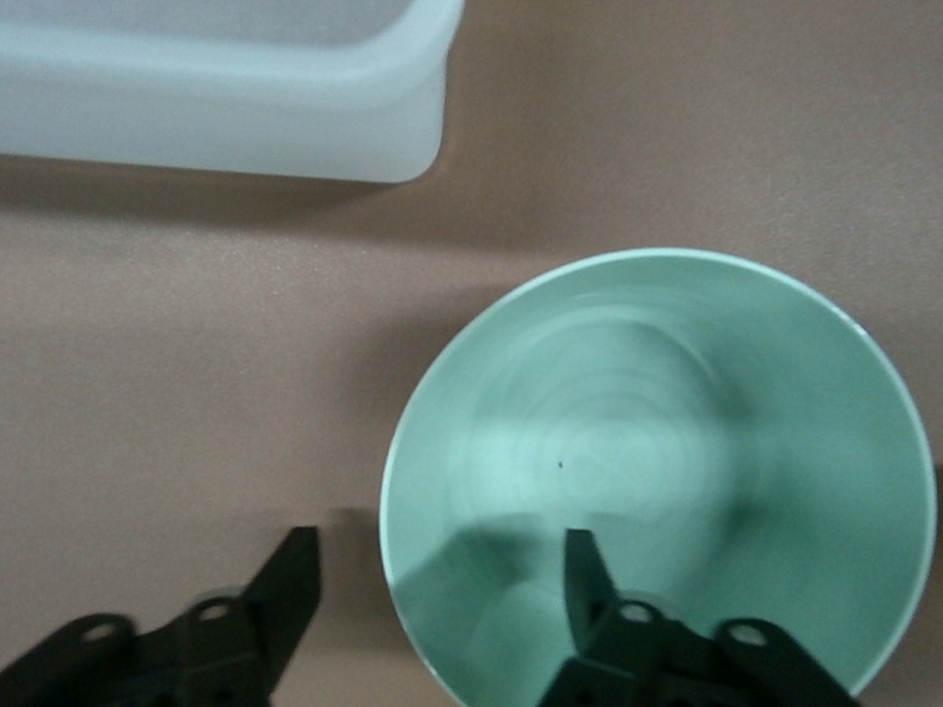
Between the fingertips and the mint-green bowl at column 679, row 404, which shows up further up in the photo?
the mint-green bowl at column 679, row 404
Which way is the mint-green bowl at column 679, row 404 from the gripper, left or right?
right
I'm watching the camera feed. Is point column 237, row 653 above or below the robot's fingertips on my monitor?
below
